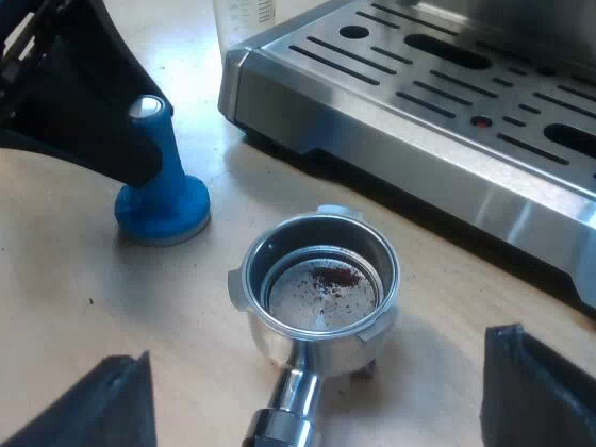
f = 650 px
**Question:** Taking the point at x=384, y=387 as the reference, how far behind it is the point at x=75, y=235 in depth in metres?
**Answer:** 0.075 m.

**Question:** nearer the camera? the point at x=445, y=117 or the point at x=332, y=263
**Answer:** The point at x=332, y=263.

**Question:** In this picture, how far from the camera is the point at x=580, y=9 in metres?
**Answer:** 0.365 m.

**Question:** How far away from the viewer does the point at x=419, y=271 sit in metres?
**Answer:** 0.332 m.

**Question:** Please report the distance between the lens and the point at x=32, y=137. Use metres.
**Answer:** 0.283 m.

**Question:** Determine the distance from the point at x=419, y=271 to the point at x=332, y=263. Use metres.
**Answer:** 0.082 m.

